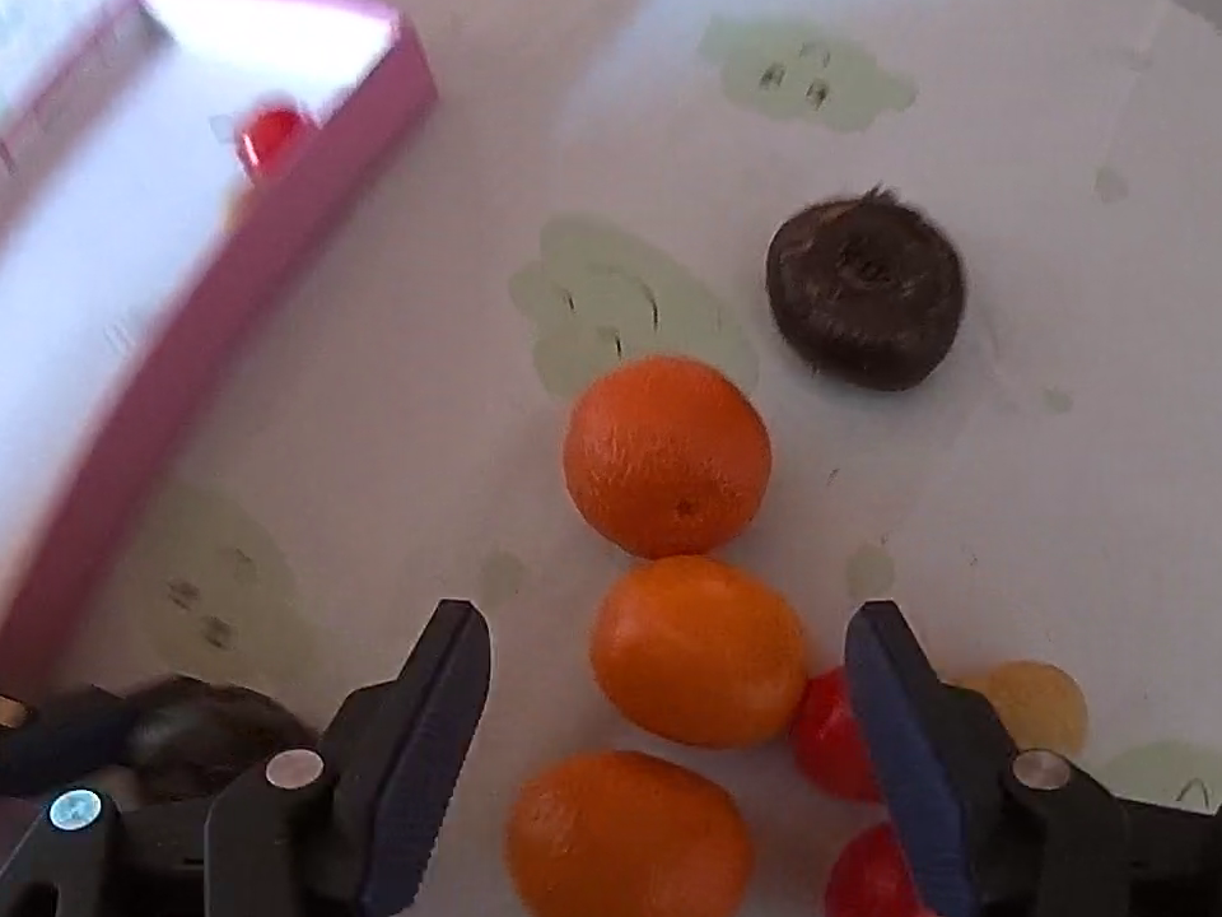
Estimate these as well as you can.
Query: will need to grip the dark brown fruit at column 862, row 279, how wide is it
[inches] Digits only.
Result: 1.8
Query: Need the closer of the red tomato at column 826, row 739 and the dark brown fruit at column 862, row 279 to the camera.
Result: red tomato
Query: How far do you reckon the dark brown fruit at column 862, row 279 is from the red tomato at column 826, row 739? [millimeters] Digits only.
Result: 93
